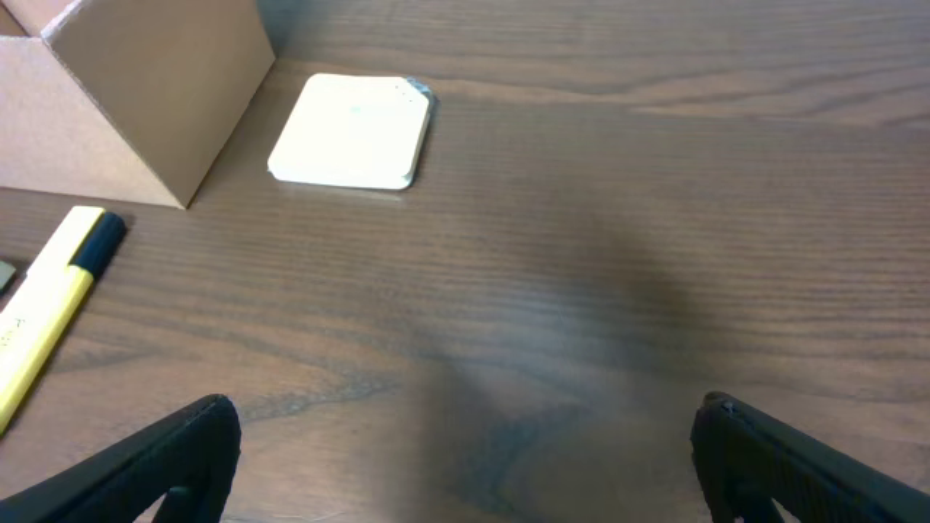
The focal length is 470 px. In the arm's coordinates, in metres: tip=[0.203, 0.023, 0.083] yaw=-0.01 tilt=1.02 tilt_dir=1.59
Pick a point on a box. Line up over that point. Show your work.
Box: at (134, 73)
Where the gripper would land: (471, 497)
Error right in the image ≈ -0.149 m
Error up in the image ≈ 0.161 m
Image right, in the arm's axes = (cos(yaw), sin(yaw)) = (cos(-0.01), sin(-0.01)) = (1.000, -0.010)
Image up, in the arm's axes = (-sin(yaw), cos(yaw)) = (0.010, 1.000)
Move = error right × image right + error up × image up = -0.149 × (1.000, -0.010) + 0.161 × (0.010, 1.000) = (-0.147, 0.162) m
Target = tip + move = (0.203, 0.023) + (-0.147, 0.162) = (0.056, 0.185) m
Length of the move = √((-0.147)² + 0.162²) = 0.219 m
Lined up already (within 0.02 m)? 0.219 ≥ 0.02, so no
